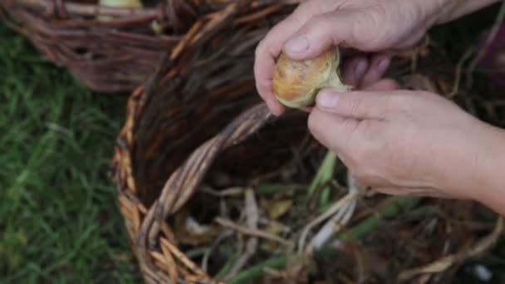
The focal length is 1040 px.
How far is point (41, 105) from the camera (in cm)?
129.2
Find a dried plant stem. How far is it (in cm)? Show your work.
Pixel: (252, 240)
Edges: (235, 275), (253, 191)
Size in pixels = √((253 − 235)² + (275 − 191)²) = 86 px
Real size ≈ 9.0 cm
Depth = focal length × real size / size in pixels = 1040 × 9.0 / 86 = 108.8 cm
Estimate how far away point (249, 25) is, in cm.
104.6
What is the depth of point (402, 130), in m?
0.76
